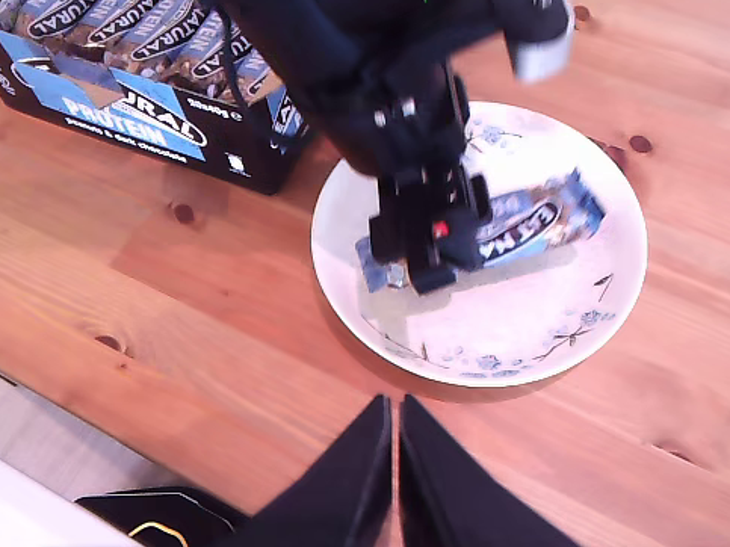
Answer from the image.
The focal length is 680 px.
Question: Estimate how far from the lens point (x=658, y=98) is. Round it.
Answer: approx. 48 cm

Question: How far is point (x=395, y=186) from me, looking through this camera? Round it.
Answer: approx. 30 cm

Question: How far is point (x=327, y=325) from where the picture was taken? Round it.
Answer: approx. 42 cm

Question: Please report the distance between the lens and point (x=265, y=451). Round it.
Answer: approx. 38 cm

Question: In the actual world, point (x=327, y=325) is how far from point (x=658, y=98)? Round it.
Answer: approx. 29 cm

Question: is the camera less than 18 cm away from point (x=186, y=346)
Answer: no

